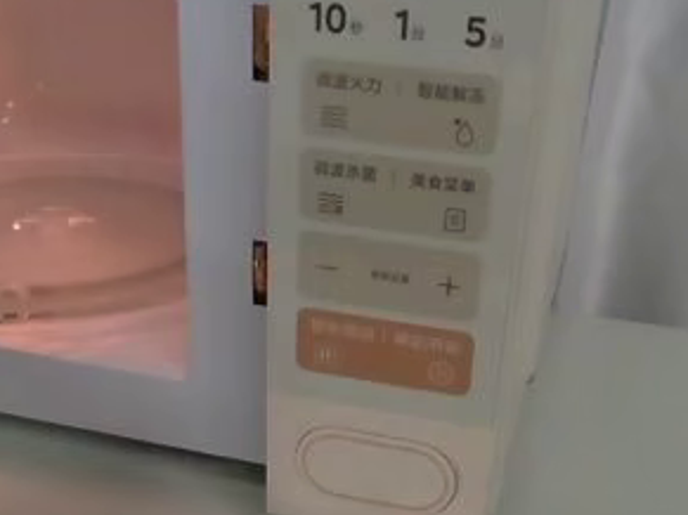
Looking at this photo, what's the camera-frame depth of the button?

12.9 inches

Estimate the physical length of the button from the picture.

2.3 inches

